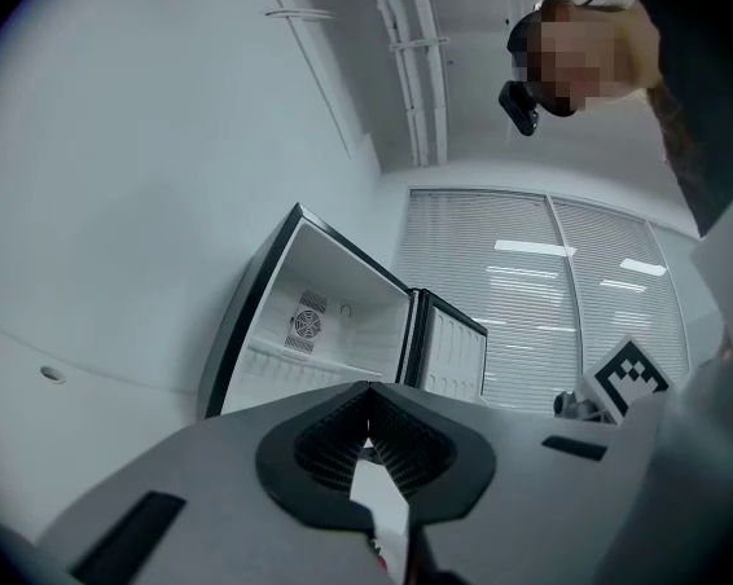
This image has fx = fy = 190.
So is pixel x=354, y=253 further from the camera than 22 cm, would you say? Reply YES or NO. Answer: YES
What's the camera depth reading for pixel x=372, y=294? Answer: The estimated depth of pixel x=372, y=294 from the camera is 58.6 cm.
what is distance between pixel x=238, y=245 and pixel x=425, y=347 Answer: The real-world distance between pixel x=238, y=245 and pixel x=425, y=347 is approximately 62.9 cm.
